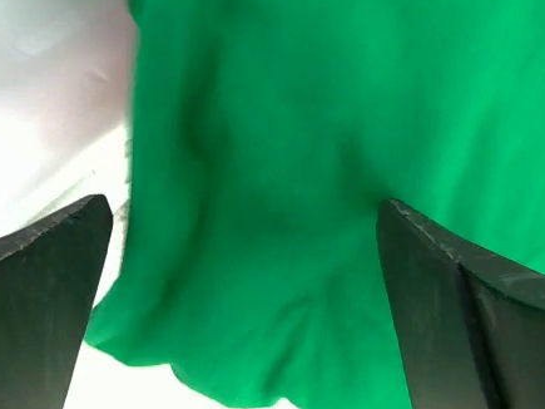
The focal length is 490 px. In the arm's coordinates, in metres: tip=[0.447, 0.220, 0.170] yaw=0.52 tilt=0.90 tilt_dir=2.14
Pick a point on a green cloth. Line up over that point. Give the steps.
Green cloth: at (352, 45)
Going straight down, the gripper lands at: (249, 202)
Error right in the picture: about 0.036 m
Error up in the picture: about 0.054 m
Picture right, in the arm's axes = (cos(yaw), sin(yaw)) = (cos(0.52), sin(0.52)) = (0.868, 0.497)
Picture up, in the arm's axes = (-sin(yaw), cos(yaw)) = (-0.497, 0.868)
Move = error right * picture right + error up * picture up = 0.036 * (0.868, 0.497) + 0.054 * (-0.497, 0.868) = (0.004, 0.065) m
Target = tip + move = (0.447, 0.220) + (0.004, 0.065) = (0.451, 0.285) m
Distance to move = sqrt(0.004^2 + 0.065^2) = 0.065 m
Already lined up (within 0.02 m)? 0.065 >= 0.02, so no
